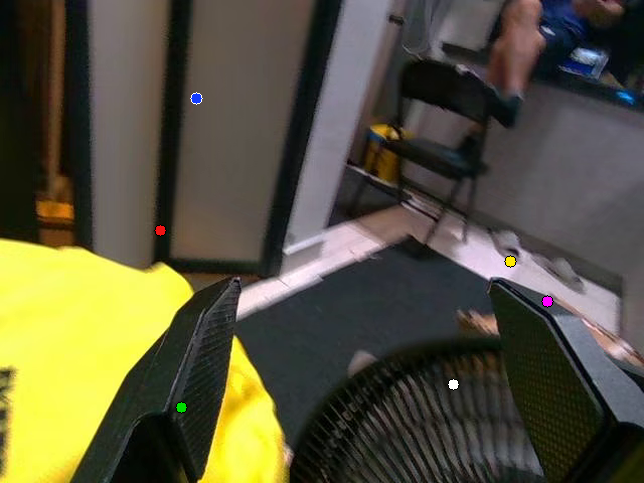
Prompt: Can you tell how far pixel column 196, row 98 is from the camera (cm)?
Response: 93.5 centimeters

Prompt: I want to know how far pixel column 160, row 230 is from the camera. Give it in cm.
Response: 106.9 centimeters

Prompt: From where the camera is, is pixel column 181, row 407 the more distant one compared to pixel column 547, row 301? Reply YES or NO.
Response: NO

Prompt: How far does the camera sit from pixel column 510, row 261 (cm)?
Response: 188.4 centimeters

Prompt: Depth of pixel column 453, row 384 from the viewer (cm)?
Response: 27.1 centimeters

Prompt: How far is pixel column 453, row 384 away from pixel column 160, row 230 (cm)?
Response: 95.7 centimeters

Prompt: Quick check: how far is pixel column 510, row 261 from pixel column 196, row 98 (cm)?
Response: 156.0 centimeters

